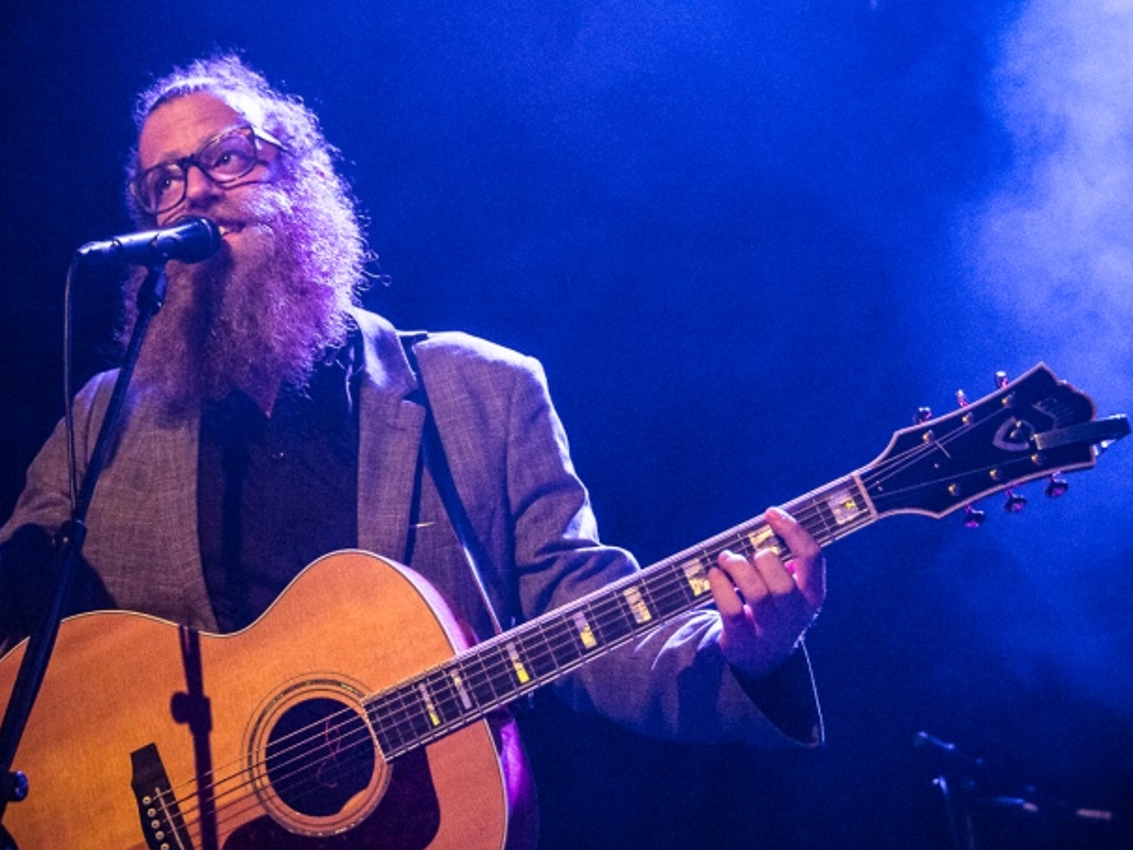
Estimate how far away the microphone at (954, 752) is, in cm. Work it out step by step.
Edge pixels: (914, 735), (985, 765)
Real size parallel to the image plane ~ 29.3 cm
Apparent size = sqrt((985 - 914)**2 + (765 - 735)**2) = 77 px
Focal length ~ 990 px
Distance from the camera = focal length * real size / apparent size = 990 * 29.3 / 77 = 376.7 cm
